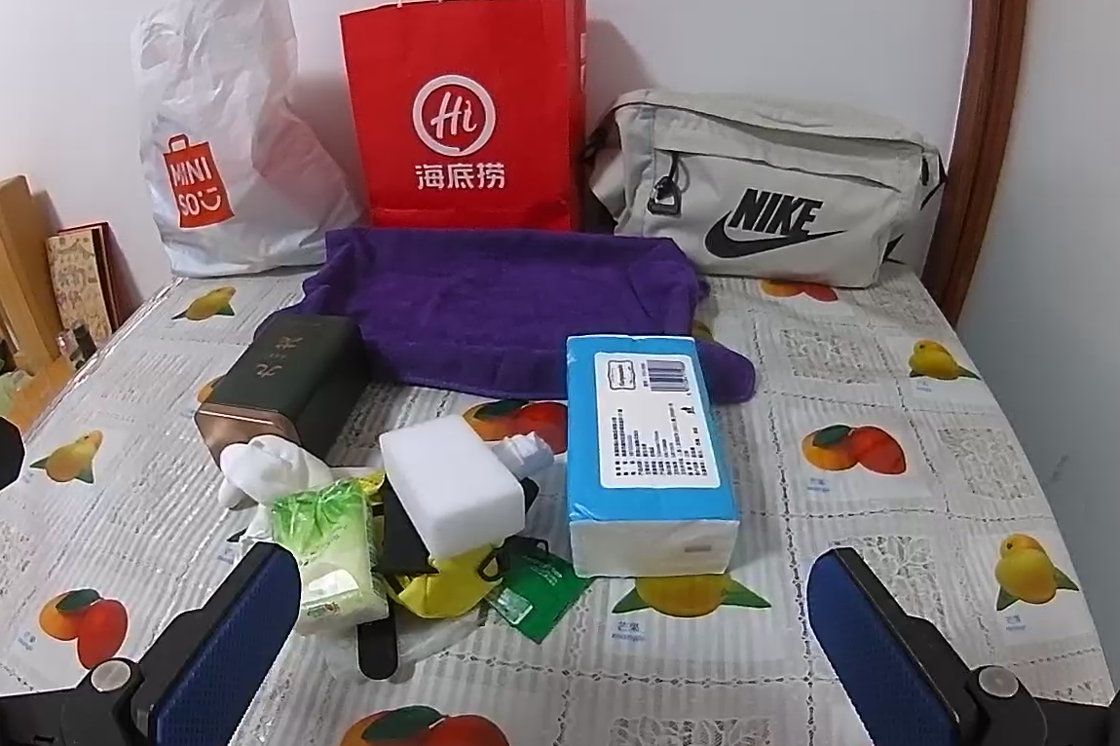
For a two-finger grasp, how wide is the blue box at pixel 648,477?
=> 3.4 inches
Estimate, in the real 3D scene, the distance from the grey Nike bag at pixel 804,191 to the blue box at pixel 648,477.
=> 15.0 inches
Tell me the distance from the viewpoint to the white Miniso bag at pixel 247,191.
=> 20.7 inches
